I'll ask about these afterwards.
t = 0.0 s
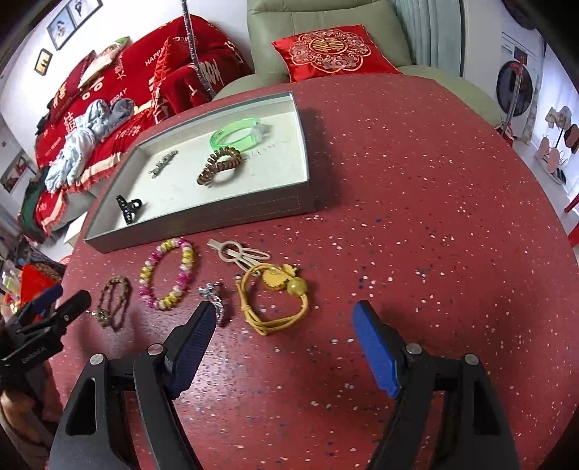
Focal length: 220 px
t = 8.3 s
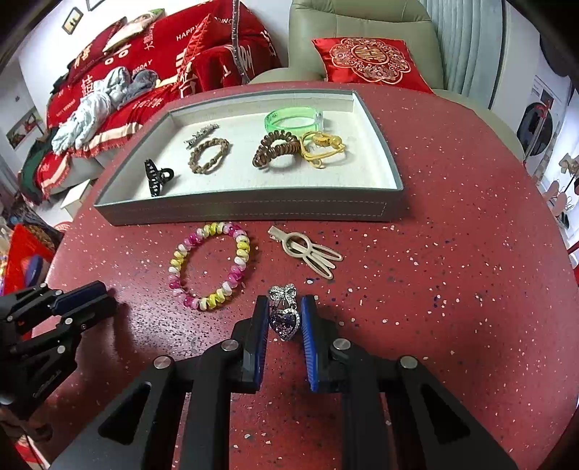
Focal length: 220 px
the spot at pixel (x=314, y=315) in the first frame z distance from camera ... 14.5 cm
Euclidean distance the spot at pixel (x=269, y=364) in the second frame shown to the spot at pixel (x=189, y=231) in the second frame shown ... 12.6 cm
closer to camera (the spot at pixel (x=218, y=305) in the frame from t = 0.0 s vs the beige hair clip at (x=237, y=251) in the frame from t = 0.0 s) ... the spot at pixel (x=218, y=305) in the frame from t = 0.0 s
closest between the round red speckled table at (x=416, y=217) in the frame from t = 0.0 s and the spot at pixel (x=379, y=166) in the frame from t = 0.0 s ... the round red speckled table at (x=416, y=217) in the frame from t = 0.0 s
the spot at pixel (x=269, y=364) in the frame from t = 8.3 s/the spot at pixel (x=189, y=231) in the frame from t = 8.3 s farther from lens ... the spot at pixel (x=189, y=231) in the frame from t = 8.3 s
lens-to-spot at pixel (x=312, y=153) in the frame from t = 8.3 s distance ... 21.4 cm
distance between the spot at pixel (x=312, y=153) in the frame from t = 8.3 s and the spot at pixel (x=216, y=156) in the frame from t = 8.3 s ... 10.2 cm
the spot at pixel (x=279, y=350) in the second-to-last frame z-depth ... 13.8 cm
